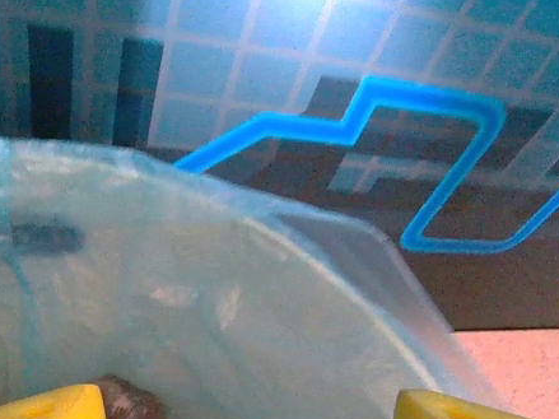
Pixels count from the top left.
Operator: depth from camera for pixel (436,147)
Measure in inches. Format: JSON
Robot: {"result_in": 13.7}
Operator: Is distance camera to pixel (504,77) smaller than 5 inches? Format: JSON
Robot: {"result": false}
Operator: Is pixel (99,70) less than 20 inches away from where the picture was taken? Format: JSON
Robot: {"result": true}
